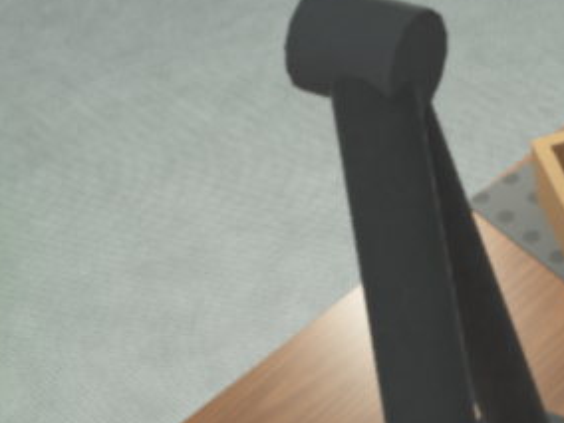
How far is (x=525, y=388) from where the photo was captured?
106.7 cm

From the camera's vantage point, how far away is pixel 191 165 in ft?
8.893

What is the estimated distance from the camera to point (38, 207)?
270.4cm

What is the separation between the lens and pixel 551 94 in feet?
8.786
